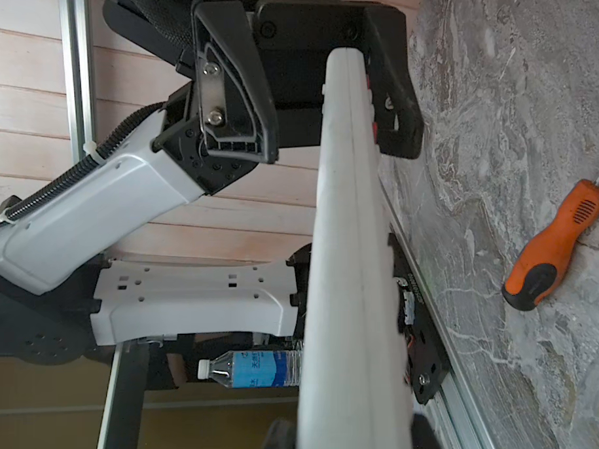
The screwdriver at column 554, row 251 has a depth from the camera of 28.3 cm.
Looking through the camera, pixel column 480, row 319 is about 39.3 cm away.
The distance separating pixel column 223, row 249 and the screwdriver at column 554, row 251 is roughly 65.9 cm.
